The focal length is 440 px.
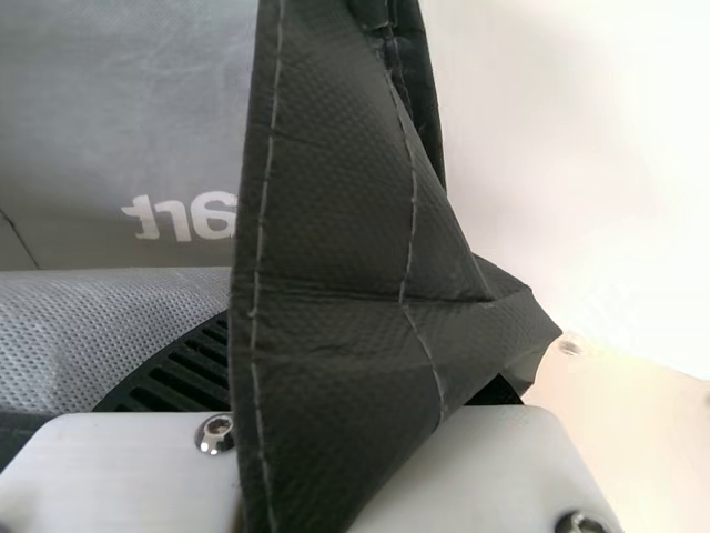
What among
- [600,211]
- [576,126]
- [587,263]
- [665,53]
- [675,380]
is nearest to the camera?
[665,53]

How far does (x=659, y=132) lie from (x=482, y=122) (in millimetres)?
105

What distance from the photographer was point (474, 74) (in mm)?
274

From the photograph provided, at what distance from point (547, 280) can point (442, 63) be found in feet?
0.731

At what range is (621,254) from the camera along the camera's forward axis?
34.1 cm

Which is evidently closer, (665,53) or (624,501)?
(665,53)

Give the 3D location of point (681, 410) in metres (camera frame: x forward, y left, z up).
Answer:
(0.406, -0.307, -0.136)

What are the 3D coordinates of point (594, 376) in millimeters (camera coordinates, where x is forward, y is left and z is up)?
(419, -231, -108)

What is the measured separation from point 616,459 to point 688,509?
0.202 ft

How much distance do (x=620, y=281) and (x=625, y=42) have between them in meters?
0.205

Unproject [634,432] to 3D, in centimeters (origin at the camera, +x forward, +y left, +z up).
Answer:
(39.3, -25.3, -15.2)

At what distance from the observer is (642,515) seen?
0.357 meters

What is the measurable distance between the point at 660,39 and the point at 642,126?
52mm

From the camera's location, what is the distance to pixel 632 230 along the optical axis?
1.048ft

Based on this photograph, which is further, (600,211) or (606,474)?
(606,474)

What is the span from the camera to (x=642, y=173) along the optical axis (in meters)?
0.282

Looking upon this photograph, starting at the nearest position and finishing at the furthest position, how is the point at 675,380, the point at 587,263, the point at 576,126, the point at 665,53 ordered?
the point at 665,53 < the point at 576,126 < the point at 587,263 < the point at 675,380

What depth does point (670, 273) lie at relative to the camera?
0.337 m

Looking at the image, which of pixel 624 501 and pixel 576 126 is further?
pixel 624 501

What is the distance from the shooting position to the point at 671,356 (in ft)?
1.356

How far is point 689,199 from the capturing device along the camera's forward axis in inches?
11.13

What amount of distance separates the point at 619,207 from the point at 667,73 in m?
0.100

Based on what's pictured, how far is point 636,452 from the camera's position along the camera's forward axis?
1.259 ft
